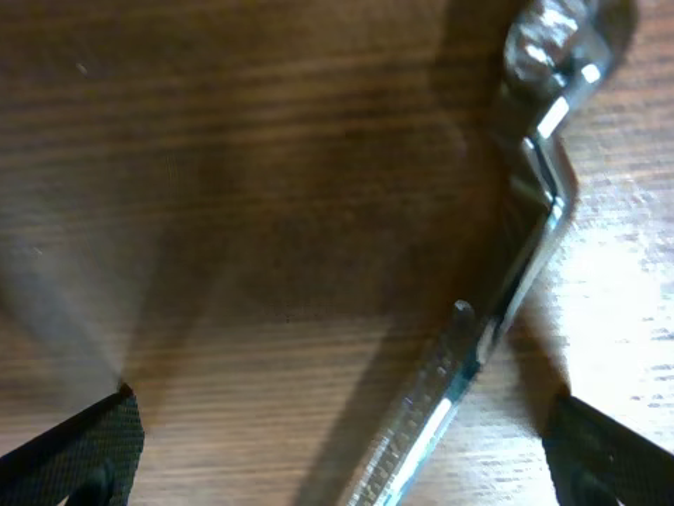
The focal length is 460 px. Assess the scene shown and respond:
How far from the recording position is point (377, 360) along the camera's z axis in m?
0.09

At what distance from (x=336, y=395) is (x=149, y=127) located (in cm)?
6.3

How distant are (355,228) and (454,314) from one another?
25mm

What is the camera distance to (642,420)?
98 mm

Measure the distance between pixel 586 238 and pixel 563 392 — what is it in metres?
0.04

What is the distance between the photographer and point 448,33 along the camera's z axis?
0.07 metres

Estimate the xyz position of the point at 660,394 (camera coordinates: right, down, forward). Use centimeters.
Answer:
(6.8, 3.0, 9.5)

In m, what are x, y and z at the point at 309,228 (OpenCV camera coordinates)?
(-0.005, -0.004, 0.081)

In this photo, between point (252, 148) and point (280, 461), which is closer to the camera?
point (252, 148)

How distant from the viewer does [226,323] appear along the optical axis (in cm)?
8.9

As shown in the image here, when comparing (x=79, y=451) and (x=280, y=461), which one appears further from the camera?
(x=280, y=461)

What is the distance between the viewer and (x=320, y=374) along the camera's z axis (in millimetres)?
94

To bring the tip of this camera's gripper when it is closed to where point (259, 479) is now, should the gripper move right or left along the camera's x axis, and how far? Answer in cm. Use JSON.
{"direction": "left", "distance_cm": 1.9}

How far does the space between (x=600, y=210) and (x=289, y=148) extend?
2.14 inches

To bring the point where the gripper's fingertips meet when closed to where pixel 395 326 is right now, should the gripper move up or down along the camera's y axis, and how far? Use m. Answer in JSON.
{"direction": "up", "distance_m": 0.020}

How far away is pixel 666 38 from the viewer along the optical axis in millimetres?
67

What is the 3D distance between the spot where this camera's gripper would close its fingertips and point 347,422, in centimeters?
0.5

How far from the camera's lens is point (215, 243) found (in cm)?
8.2

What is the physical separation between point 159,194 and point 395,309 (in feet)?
0.15

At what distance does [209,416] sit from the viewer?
3.89 inches

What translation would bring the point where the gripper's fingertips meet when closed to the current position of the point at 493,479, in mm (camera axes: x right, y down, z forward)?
(36, 19, 11)

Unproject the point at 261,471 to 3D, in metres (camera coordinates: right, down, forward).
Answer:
(-0.017, 0.051, 0.106)

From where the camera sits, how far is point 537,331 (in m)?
0.09
